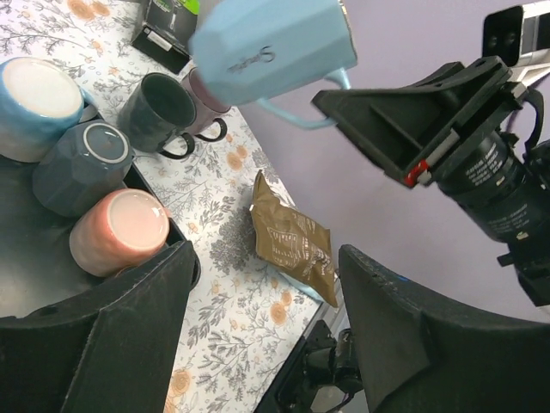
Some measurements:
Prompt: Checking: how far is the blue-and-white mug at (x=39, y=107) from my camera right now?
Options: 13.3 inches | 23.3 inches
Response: 13.3 inches

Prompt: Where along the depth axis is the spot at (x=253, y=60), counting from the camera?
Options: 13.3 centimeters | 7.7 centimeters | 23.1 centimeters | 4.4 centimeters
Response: 23.1 centimeters

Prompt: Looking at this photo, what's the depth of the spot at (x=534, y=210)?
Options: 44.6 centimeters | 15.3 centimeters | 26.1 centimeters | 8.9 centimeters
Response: 26.1 centimeters

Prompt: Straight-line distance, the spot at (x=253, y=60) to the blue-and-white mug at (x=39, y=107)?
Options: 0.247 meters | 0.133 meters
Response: 0.247 meters

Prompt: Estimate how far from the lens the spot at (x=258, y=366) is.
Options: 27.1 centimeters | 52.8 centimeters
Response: 52.8 centimeters

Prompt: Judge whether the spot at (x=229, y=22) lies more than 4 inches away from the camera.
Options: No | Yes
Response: Yes

